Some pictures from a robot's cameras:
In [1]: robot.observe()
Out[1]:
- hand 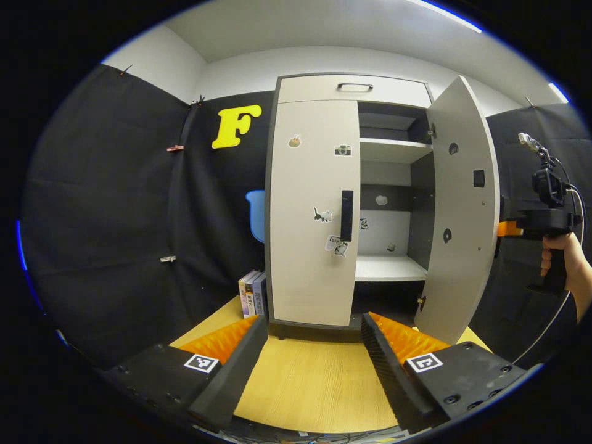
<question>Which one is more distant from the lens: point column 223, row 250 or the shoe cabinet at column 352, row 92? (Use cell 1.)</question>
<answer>Measured from the camera, the farther of point column 223, row 250 and the shoe cabinet at column 352, row 92 is point column 223, row 250.</answer>
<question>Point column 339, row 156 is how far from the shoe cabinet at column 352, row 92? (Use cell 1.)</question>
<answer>The vector from the shoe cabinet at column 352, row 92 to point column 339, row 156 has a length of 27 centimetres.</answer>
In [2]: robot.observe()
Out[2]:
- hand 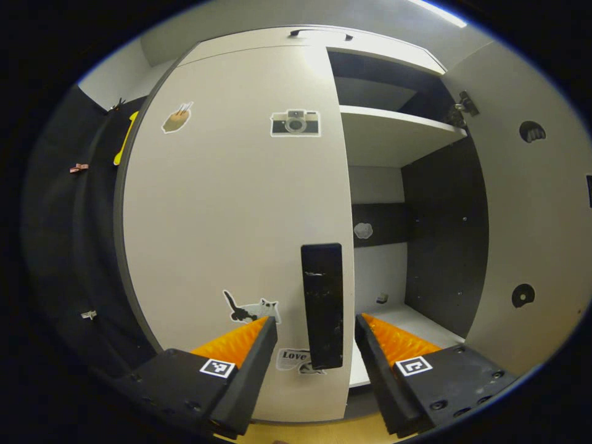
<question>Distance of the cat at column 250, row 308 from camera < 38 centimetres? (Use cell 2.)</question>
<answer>Yep</answer>
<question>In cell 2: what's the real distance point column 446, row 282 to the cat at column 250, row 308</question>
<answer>Taking depth into account, point column 446, row 282 and the cat at column 250, row 308 are 38 centimetres apart.</answer>
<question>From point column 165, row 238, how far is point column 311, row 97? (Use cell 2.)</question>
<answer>The direct distance between point column 165, row 238 and point column 311, row 97 works out to 23 centimetres.</answer>
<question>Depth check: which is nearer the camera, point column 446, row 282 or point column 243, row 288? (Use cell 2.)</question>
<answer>For point column 446, row 282 versus point column 243, row 288, closer to the camera is point column 243, row 288.</answer>
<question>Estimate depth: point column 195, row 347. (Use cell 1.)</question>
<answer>In camera coordinates, point column 195, row 347 has a depth of 8 centimetres.</answer>
